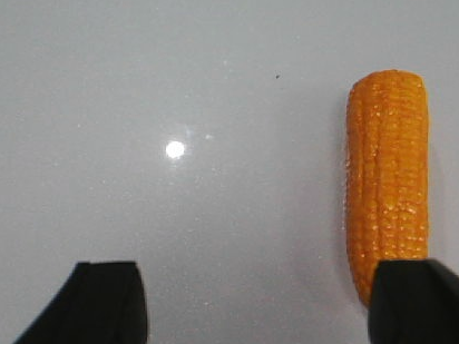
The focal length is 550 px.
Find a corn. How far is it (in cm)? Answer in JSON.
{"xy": [387, 111], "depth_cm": 28.9}
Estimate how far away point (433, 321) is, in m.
0.094
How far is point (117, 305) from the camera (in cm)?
9.7
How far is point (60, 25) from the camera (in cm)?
39.8
